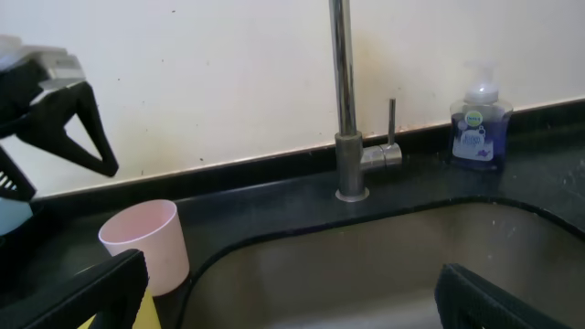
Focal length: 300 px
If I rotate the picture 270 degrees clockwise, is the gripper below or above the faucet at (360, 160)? below
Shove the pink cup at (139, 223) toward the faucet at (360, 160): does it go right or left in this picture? right
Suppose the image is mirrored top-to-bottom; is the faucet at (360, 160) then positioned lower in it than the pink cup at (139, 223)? yes
